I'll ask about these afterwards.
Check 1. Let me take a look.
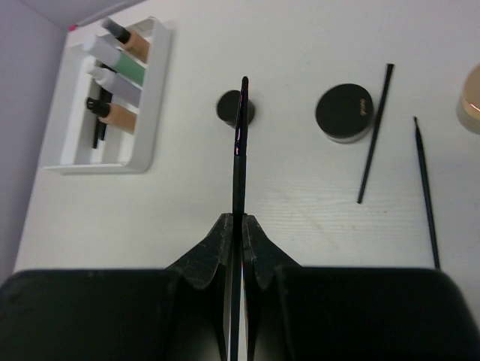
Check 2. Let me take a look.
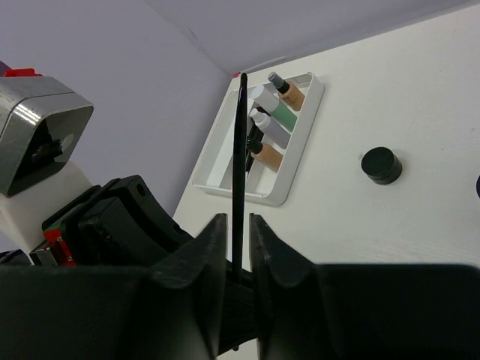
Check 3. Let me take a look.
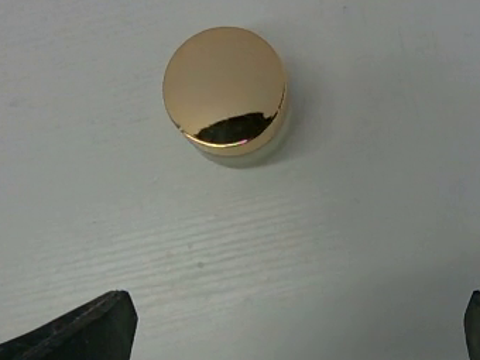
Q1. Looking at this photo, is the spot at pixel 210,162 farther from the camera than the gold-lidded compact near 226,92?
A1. yes

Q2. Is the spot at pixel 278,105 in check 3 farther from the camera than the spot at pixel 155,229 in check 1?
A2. no

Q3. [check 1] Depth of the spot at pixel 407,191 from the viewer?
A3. about 29.7 centimeters

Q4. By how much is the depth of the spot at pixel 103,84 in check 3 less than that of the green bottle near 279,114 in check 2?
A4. 24.1 centimeters

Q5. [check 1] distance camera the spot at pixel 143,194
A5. about 47.8 centimeters

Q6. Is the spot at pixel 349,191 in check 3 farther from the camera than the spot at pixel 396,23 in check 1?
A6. no

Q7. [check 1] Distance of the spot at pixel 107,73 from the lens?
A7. about 44.7 centimeters

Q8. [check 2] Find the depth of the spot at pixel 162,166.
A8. about 79.5 centimeters

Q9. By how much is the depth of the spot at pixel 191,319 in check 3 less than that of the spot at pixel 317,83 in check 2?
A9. 29.0 centimeters

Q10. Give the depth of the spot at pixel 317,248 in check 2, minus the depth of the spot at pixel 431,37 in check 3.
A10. 16.0 centimeters

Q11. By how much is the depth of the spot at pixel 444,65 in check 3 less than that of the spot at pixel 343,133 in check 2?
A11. 22.1 centimeters

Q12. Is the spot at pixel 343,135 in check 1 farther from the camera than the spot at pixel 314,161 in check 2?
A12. no

